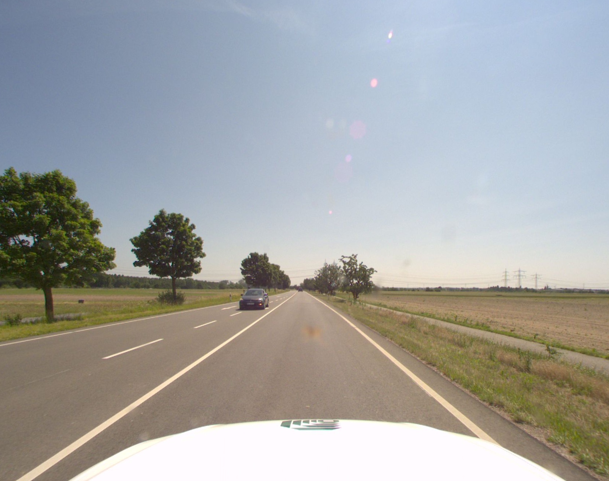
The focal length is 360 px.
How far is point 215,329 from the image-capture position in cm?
1288

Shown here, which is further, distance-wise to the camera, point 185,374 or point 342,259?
point 342,259

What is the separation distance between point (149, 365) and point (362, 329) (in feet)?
25.6

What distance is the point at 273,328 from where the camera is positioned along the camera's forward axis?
13199 millimetres

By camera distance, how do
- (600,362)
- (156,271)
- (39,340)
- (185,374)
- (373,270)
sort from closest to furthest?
1. (185,374)
2. (39,340)
3. (600,362)
4. (156,271)
5. (373,270)

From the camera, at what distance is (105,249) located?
61.0 ft

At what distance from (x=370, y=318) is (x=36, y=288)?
1552 centimetres

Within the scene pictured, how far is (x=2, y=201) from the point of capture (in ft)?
53.0

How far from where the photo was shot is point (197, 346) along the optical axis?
360 inches

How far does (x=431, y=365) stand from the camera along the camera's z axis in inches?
265

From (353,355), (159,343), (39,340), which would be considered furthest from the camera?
(39,340)

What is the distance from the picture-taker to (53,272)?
16166 mm

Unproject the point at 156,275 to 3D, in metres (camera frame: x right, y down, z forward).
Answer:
(-12.88, 3.12, 31.02)

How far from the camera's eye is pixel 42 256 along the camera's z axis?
51.9ft

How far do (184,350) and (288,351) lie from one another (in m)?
2.61

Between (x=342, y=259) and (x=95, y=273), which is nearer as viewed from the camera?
(x=95, y=273)

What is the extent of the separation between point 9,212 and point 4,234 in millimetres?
982

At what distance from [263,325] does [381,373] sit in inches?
360

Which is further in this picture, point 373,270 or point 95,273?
point 373,270

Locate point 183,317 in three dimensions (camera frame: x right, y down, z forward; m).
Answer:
(-6.64, 4.19, 19.23)

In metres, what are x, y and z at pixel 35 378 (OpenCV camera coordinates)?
(-4.59, 2.34, 5.88)

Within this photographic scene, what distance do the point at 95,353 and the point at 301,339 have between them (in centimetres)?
528

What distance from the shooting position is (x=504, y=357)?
747 cm
